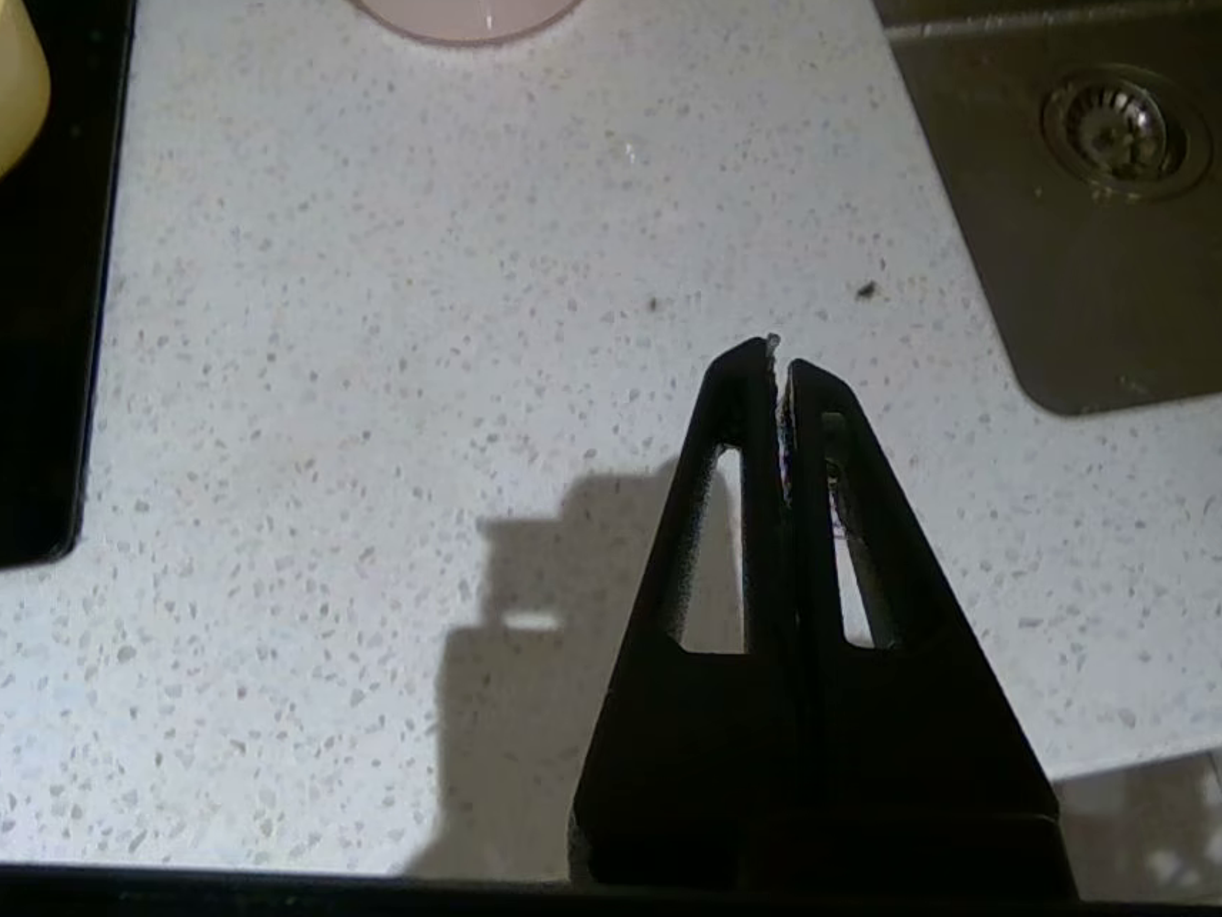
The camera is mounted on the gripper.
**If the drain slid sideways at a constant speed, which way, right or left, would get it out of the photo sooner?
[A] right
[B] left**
A

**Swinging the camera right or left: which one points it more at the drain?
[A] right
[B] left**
A

